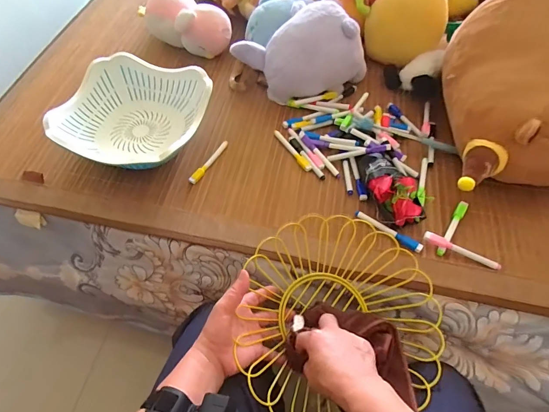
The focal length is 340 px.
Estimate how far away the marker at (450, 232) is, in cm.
55.6
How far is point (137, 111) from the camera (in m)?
0.620
